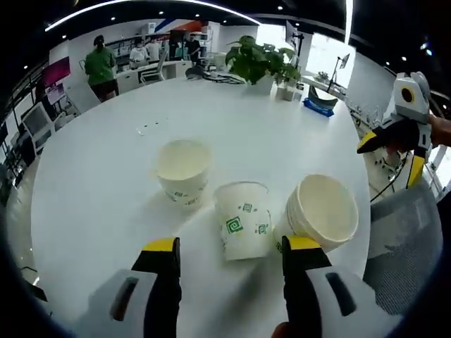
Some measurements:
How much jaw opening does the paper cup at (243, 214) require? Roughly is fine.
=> ~5 centimetres
